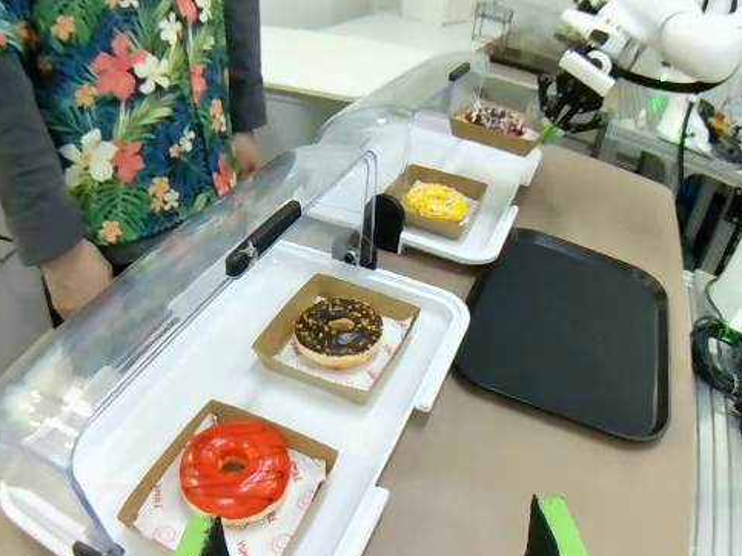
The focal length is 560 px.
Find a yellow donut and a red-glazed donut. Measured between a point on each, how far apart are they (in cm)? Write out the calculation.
Yellow donut: at (430, 198), depth ≈ 78.1 cm
Red-glazed donut: at (235, 466), depth ≈ 45.8 cm
Offset across the image ≈ 38.5 cm
Depth offset = 78.1 − 45.8 = 32.3 cm
Distance = √(offset across the image² + depth offset²) = √(38.5² + 32.3²) = 50.3 cm
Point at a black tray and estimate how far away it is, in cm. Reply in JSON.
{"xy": [567, 337], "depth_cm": 64.4}
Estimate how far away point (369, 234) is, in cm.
64.5
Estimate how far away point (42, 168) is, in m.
0.51
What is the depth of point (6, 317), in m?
1.78
